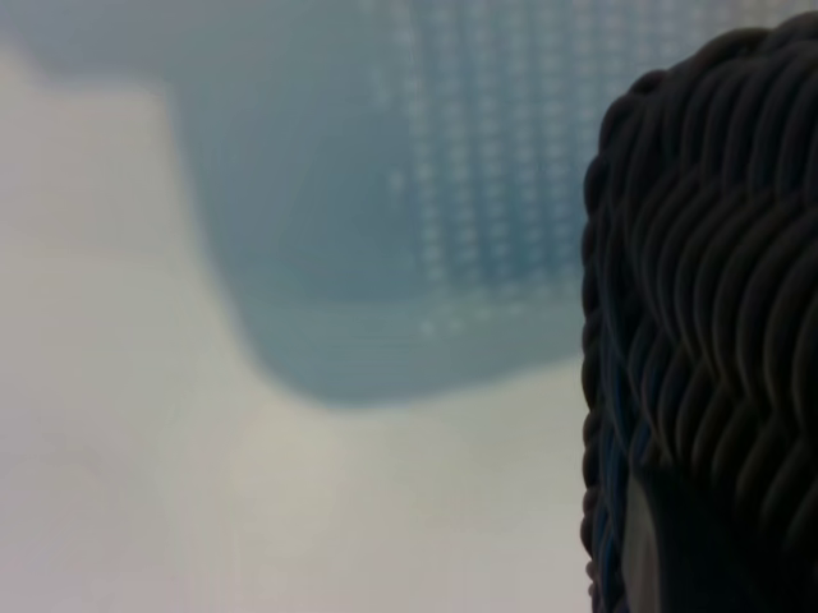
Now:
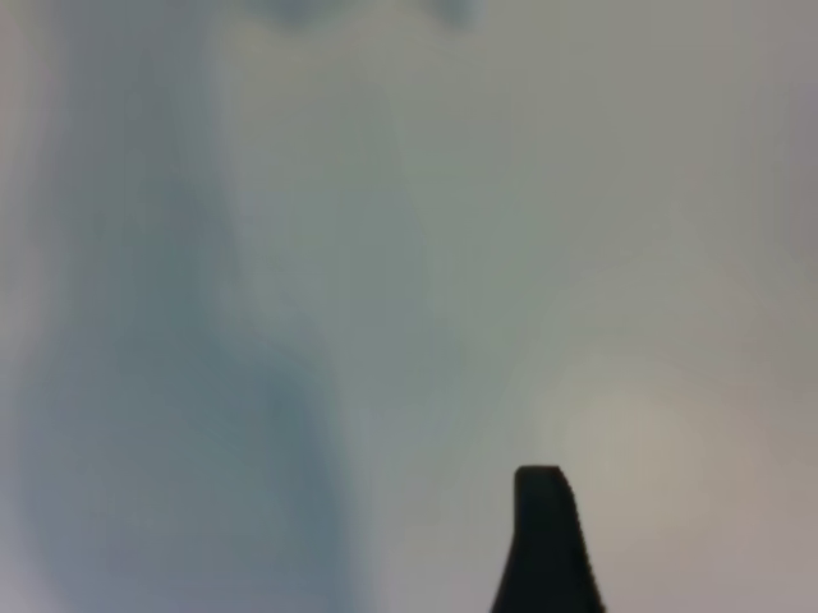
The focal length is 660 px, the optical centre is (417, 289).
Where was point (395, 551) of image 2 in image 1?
out of view
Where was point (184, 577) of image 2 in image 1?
out of view
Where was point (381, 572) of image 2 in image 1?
out of view
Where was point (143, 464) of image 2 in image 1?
out of view
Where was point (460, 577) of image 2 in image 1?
out of view
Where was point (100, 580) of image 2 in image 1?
out of view
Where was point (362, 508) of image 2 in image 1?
out of view
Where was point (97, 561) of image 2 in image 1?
out of view
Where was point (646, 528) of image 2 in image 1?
out of view
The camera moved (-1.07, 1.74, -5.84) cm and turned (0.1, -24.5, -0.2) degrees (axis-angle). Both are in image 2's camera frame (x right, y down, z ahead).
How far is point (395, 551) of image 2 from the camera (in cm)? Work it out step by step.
Match in image 1: out of view, so can't triangulate
Depth ≈ 23.6 cm
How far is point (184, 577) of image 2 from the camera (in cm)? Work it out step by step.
Match in image 1: out of view, so can't triangulate
Depth ≈ 24.6 cm
